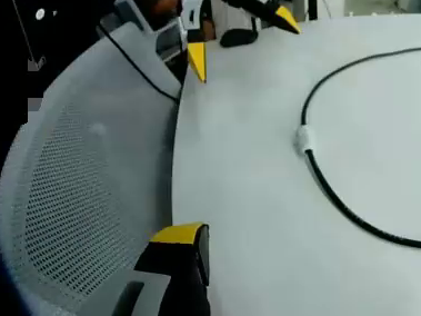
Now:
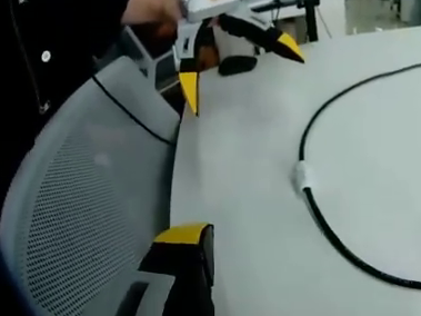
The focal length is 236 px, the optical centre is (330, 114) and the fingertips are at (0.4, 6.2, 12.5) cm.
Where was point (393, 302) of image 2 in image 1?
[389, 258]
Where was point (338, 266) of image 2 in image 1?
[337, 222]
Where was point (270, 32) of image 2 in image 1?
[269, 5]
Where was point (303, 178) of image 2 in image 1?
[306, 141]
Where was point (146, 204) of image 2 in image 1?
[148, 166]
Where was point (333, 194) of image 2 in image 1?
[333, 157]
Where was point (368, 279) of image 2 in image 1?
[365, 235]
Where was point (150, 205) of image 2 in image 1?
[152, 166]
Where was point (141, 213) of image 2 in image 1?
[144, 175]
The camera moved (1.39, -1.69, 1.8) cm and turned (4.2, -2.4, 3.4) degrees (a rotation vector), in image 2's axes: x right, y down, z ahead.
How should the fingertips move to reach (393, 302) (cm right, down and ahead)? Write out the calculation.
Match in image 1: (389, 258)
Lens distortion: too large to triangulate
Depth by eye: about 13.4 cm
Right of the camera: about 4.9 cm
Down from the camera: about 14.4 cm
Offset = (right, down, depth) - fingertips = (4.9, 14.4, 13.4) - (0.4, 6.2, 12.5) = (4.5, 8.2, 0.9) cm
Between the fingers? no
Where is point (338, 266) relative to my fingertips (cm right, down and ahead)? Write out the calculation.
Match in image 1: (337, 222)
Lens distortion: too large to triangulate
Depth by eye: about 16.6 cm
Right of the camera: about 0.7 cm
Down from the camera: about 12.6 cm
Offset = (right, down, depth) - fingertips = (0.7, 12.6, 16.6) - (0.4, 6.2, 12.5) = (0.3, 6.4, 4.1) cm
Between the fingers? no
